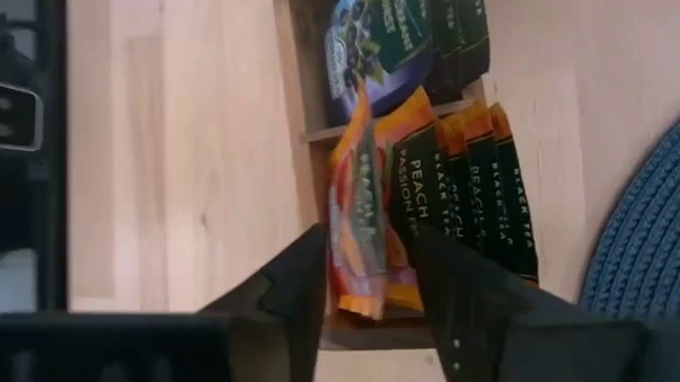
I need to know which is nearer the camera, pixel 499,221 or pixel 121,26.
pixel 499,221

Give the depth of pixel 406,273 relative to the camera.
11.6cm

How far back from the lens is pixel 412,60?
13.2cm

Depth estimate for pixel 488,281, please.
7.1cm

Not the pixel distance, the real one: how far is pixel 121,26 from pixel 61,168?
11.4cm

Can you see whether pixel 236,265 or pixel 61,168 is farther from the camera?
pixel 61,168

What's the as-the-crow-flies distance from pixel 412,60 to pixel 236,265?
15.2cm

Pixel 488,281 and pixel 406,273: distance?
4.6cm

